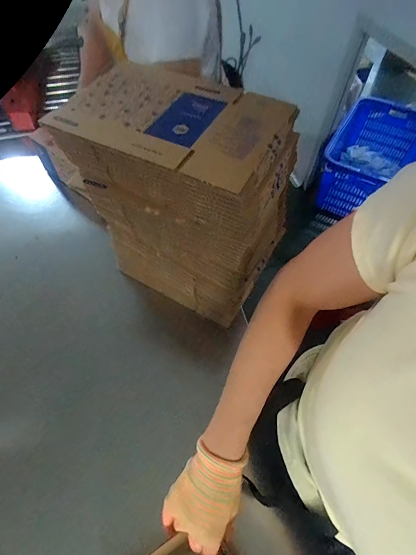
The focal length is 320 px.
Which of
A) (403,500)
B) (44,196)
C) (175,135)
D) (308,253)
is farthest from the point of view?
(44,196)

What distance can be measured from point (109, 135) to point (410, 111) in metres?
1.84

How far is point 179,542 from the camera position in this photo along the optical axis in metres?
0.39

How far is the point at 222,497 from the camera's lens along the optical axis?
0.37 meters

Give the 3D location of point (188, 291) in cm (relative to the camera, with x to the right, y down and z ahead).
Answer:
(-4.2, 3.1, 68.4)

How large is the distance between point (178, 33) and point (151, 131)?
1.094 feet

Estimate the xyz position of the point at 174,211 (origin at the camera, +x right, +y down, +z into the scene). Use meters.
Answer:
(-0.051, -0.101, 0.484)

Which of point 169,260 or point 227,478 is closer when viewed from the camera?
point 227,478

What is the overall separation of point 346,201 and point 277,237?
4.171 ft

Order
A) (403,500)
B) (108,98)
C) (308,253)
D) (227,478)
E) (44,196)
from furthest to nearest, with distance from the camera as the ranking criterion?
(44,196) > (108,98) > (227,478) > (308,253) > (403,500)

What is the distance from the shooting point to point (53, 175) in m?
0.98

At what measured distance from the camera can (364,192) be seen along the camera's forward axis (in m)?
1.69

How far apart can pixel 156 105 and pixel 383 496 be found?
0.51 metres

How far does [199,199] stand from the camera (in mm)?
430

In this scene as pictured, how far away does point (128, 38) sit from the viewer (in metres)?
0.65

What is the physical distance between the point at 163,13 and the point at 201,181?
1.424 ft

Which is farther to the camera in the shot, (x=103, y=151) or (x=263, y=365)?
(x=103, y=151)

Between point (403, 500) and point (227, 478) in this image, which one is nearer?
point (403, 500)

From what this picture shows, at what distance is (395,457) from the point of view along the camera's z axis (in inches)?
7.17

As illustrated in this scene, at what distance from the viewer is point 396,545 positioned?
18.6 centimetres

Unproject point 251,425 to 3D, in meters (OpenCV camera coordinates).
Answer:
(0.052, 0.177, 0.379)

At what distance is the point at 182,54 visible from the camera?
0.65 meters

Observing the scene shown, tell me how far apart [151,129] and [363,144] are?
6.413ft
